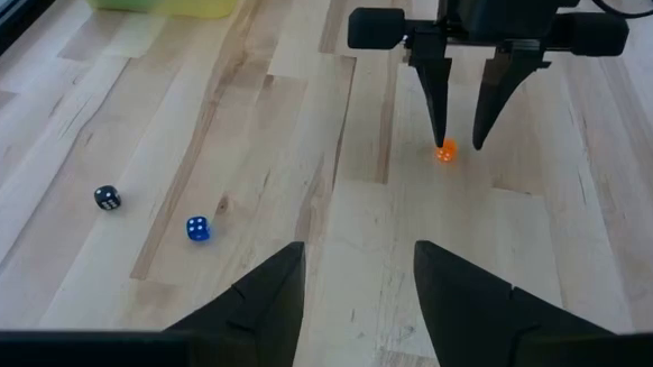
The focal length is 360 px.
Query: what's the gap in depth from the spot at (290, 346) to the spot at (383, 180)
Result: Approx. 22.3 centimeters.
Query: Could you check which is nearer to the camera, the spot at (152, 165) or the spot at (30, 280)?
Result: The spot at (30, 280).
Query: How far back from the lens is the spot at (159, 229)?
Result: Approx. 27.5 centimeters.
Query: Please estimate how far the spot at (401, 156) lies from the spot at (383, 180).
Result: Approx. 3.1 centimeters.
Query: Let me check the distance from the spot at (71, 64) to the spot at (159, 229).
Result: Approx. 22.5 centimeters.
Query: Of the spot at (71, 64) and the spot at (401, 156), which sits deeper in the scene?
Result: The spot at (71, 64).
